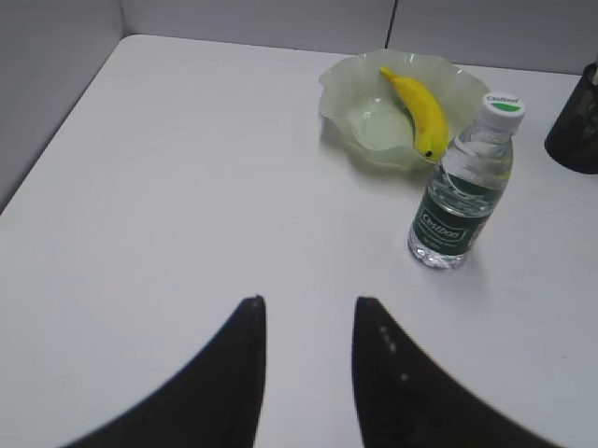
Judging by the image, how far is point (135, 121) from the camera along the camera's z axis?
55.5 cm

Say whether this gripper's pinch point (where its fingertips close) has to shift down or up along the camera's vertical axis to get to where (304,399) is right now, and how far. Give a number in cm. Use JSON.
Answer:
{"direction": "down", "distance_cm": 11.1}

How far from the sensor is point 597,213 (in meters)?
0.505

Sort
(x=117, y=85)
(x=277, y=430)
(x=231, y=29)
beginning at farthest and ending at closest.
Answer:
(x=231, y=29)
(x=117, y=85)
(x=277, y=430)

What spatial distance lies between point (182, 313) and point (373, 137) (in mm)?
311

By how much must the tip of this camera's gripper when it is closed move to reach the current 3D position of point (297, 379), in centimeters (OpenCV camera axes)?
(-0.4, 9.9, 23.8)

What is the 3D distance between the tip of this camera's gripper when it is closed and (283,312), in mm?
282

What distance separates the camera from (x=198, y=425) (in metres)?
0.065

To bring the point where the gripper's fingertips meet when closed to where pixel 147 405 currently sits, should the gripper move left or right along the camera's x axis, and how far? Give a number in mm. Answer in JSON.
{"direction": "left", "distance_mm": 26}

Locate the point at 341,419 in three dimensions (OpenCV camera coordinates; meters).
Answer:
(0.031, 0.157, 0.340)

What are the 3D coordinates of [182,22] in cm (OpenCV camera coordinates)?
(-17.0, -26.8, 67.5)

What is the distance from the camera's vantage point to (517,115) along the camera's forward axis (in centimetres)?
32.2

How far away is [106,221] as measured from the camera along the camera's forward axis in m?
0.449

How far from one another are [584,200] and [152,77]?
551 mm

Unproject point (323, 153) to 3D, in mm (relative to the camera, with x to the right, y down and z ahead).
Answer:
(29, -62, 540)

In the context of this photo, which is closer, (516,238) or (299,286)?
(299,286)

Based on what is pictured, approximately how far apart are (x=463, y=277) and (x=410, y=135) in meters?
0.206

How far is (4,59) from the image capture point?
0.439 m

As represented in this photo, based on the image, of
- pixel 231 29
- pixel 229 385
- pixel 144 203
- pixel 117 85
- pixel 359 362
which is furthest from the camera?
pixel 231 29

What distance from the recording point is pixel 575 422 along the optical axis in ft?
1.152

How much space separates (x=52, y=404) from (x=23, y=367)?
0.041 m

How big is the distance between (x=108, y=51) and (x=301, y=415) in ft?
1.817

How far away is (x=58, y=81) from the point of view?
0.532 m

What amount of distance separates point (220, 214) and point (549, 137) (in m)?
0.412

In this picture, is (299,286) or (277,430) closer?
(277,430)

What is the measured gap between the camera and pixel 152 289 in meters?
0.401
